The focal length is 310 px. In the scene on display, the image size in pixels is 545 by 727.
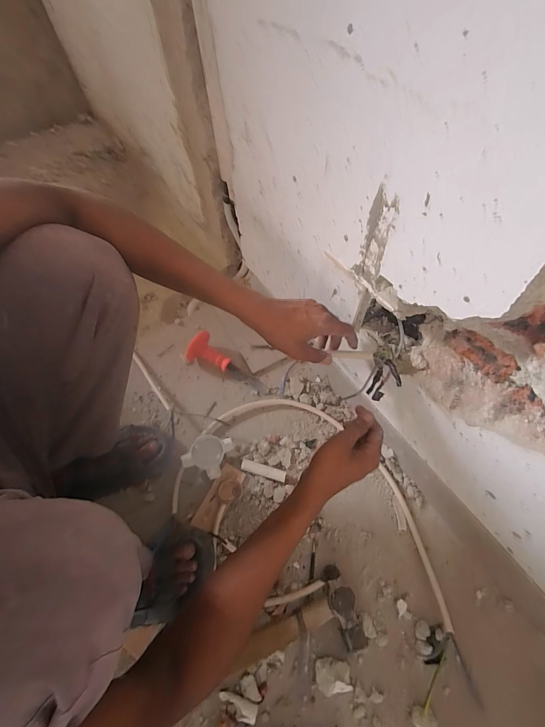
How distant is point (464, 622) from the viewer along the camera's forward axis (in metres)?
0.491

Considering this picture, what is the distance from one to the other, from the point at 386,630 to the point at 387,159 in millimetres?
649

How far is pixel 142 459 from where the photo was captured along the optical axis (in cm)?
58.2

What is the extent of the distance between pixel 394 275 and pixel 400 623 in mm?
535

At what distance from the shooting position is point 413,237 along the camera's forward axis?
1.002 ft

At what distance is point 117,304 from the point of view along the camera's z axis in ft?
1.131

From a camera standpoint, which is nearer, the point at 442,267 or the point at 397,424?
the point at 442,267

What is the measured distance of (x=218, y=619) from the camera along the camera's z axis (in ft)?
1.096

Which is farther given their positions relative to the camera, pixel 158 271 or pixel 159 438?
pixel 159 438

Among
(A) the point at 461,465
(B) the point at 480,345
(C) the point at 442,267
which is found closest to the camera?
(C) the point at 442,267

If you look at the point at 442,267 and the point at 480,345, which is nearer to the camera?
the point at 442,267

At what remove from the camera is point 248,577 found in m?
0.351

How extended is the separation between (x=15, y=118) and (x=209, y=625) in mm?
1799

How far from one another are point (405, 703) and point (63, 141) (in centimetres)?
187.3

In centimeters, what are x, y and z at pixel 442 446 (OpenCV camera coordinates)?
(24.8, 12.2, 45.1)

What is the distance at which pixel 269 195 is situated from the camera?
48.0 centimetres

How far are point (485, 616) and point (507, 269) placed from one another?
560mm

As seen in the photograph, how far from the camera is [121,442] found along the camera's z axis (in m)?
0.588

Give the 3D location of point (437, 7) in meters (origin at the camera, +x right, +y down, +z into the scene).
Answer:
(0.106, -0.228, 0.198)

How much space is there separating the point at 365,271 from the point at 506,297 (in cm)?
16.3

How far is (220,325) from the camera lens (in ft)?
2.568

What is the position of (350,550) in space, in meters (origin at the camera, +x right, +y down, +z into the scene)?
(0.138, 0.329, 0.545)

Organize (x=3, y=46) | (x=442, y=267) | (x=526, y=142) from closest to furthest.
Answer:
(x=526, y=142), (x=442, y=267), (x=3, y=46)
